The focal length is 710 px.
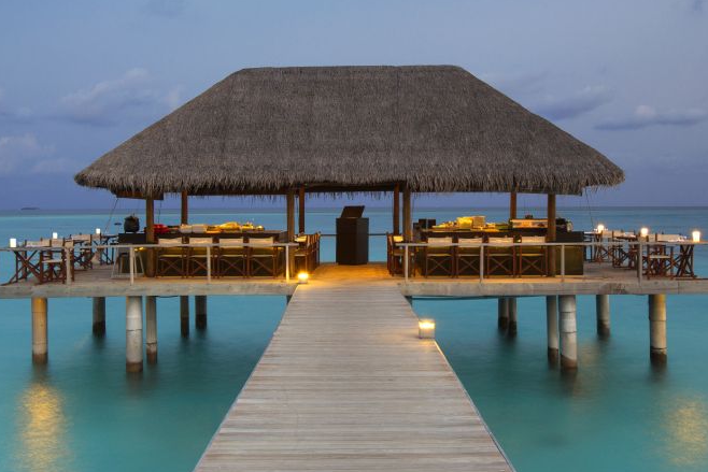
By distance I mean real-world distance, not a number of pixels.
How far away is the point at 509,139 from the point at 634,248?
3.07 metres

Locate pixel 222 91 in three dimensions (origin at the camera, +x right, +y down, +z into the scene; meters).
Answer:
(-2.62, -2.86, 13.92)

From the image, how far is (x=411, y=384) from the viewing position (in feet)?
20.8

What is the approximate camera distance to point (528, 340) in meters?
16.7

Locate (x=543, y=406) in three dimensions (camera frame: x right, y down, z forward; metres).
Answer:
(3.02, 2.71, 11.46)

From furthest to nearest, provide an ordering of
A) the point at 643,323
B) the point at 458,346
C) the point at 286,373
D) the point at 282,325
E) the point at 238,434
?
the point at 643,323 → the point at 458,346 → the point at 282,325 → the point at 286,373 → the point at 238,434

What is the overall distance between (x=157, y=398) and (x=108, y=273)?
2.83 metres

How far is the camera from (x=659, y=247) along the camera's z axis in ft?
39.1

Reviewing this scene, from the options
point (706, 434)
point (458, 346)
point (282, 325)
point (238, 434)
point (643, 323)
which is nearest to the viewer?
point (238, 434)

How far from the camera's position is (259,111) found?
1352cm

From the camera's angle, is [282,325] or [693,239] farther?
[693,239]

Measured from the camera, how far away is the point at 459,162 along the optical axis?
12416 millimetres

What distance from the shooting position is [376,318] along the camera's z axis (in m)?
9.08

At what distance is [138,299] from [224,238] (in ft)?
6.22

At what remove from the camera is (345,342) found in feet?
25.7

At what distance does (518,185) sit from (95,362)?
8.94m

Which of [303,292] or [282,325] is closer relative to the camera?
[282,325]

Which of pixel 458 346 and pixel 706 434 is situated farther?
pixel 458 346

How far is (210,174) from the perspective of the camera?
12.1 meters

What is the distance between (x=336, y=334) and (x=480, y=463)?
3.71 metres

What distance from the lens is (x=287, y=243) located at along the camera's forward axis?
1173 centimetres

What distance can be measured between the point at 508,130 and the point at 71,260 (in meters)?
7.94

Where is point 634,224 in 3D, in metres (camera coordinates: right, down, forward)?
(30.45, -1.31, 77.15)
